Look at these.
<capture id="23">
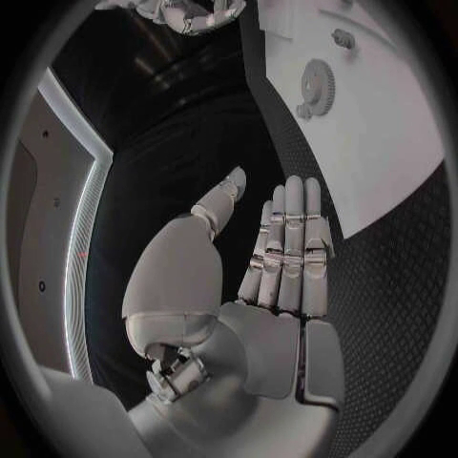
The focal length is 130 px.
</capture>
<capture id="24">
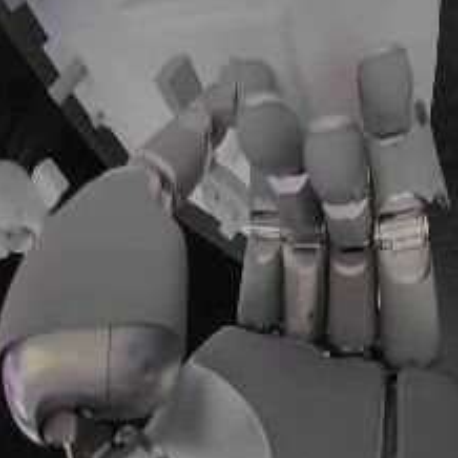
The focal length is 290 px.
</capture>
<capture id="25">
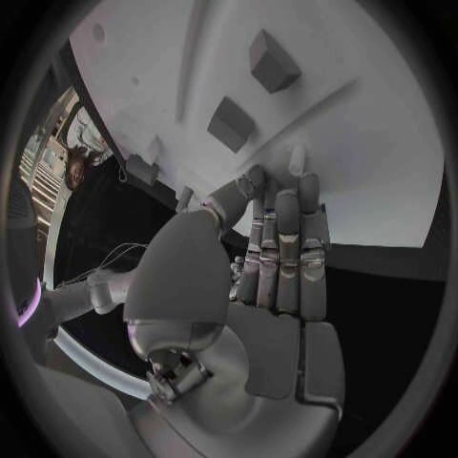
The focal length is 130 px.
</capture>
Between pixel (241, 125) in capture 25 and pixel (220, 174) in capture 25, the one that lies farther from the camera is pixel (220, 174) in capture 25.
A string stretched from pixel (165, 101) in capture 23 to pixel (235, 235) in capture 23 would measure 127 cm.
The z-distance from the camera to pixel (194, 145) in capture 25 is 12 cm.
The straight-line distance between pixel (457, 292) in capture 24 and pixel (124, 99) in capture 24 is 28 cm.
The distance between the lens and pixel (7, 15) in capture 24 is 35 cm.
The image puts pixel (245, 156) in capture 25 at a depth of 10 cm.
